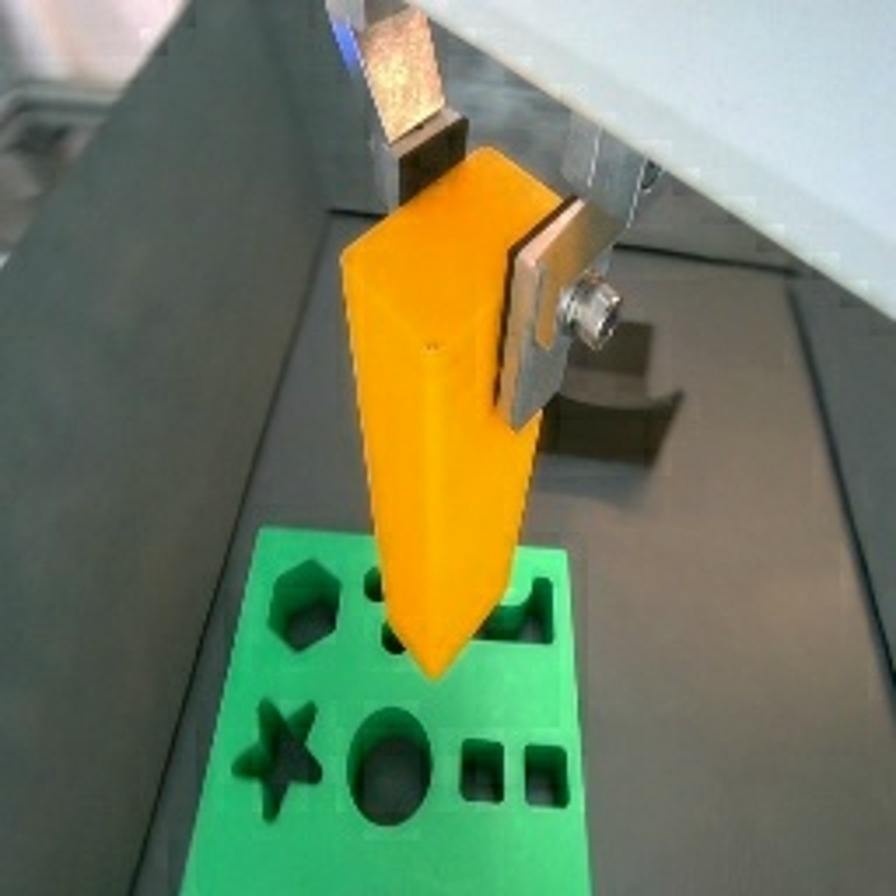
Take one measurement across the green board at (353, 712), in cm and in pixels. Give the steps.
Actual size ≈ 22.4 cm
Opposite edges: (222, 712), (575, 712)
Apparent size = 575 − 222 = 353 px
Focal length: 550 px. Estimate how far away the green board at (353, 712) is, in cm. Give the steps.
Distance = focal length × actual size ÷ apparent size = 550 × 22.4 ÷ 353 = 34.9 cm
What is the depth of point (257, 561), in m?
0.393
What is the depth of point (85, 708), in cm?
34.0
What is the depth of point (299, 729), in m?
0.358
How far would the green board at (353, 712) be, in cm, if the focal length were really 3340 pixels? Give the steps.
Distance = focal length × actual size ÷ apparent size = 3340 × 22.4 ÷ 353 = 211.9 cm
